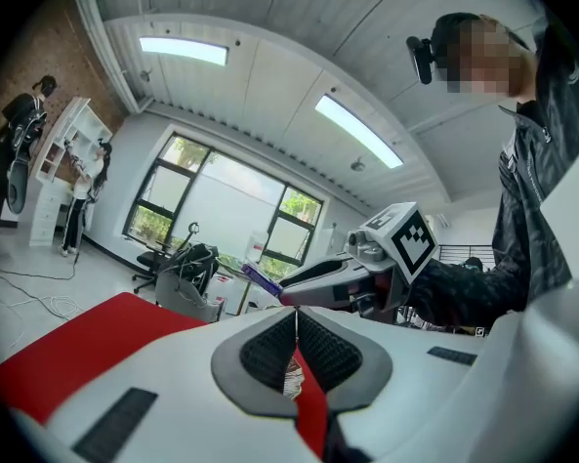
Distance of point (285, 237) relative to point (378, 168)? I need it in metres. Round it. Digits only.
2.2

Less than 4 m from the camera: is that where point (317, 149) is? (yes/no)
yes

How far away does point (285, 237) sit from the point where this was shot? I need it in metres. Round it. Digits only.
3.1

